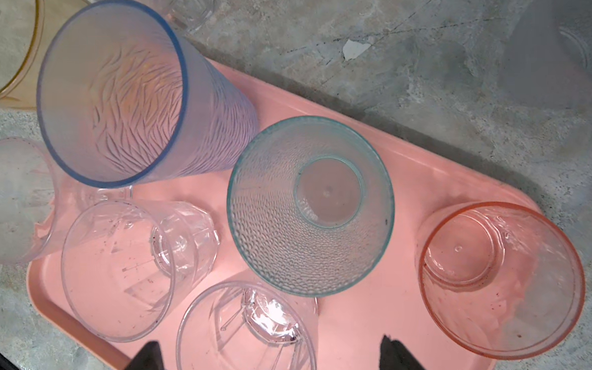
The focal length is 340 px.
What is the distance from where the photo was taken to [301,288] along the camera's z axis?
163 millimetres

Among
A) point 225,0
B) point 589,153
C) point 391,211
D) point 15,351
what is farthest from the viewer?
point 15,351

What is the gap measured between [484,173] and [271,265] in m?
0.181

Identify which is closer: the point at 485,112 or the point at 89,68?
the point at 89,68

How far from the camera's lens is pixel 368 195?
0.157 metres

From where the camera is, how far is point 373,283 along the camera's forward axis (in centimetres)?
27.3

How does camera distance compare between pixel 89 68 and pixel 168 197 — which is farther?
pixel 168 197

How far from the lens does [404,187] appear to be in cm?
26.5

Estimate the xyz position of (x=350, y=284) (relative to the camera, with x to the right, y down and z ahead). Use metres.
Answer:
(0.024, 0.041, 0.159)

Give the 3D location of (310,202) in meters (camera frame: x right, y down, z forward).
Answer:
(0.006, 0.007, 0.163)

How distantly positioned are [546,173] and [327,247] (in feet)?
0.612

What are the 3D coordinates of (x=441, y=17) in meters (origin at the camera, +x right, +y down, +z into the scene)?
(0.108, -0.117, 0.260)

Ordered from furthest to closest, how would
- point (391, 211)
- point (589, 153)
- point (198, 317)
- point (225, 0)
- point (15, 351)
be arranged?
point (15, 351)
point (225, 0)
point (589, 153)
point (198, 317)
point (391, 211)

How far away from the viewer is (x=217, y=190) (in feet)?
0.954

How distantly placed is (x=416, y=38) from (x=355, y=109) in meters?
0.066

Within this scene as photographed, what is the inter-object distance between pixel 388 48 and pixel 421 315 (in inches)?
7.47

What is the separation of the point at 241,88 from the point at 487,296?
0.755 ft

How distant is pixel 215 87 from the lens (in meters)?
0.175

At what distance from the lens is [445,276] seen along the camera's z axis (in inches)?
10.24

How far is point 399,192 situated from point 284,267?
13.5 centimetres

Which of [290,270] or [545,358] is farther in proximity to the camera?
[545,358]

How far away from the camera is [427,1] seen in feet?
0.858

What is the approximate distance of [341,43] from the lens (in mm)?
272
